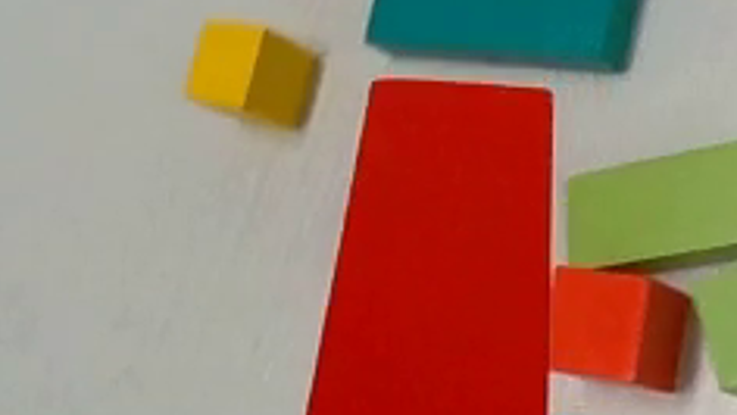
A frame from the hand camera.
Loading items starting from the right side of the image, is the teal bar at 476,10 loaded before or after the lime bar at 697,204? after
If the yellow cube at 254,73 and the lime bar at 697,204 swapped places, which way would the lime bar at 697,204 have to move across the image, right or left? left
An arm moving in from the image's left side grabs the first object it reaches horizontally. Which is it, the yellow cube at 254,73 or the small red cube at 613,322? the yellow cube
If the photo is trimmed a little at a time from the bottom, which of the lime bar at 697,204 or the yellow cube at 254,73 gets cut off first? the lime bar
